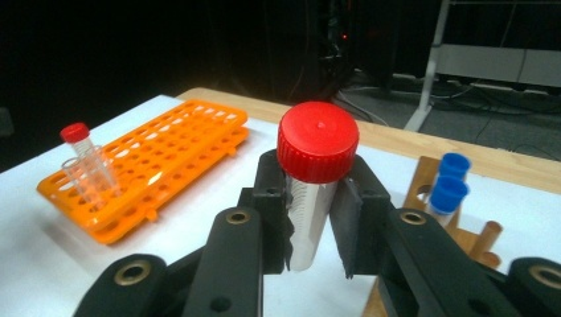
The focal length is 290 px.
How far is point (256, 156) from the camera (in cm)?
40.8
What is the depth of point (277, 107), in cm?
56.9
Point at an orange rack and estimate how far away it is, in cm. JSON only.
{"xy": [164, 141], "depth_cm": 37.2}
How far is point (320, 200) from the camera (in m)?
0.085
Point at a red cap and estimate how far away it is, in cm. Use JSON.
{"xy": [318, 143], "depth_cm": 7.4}
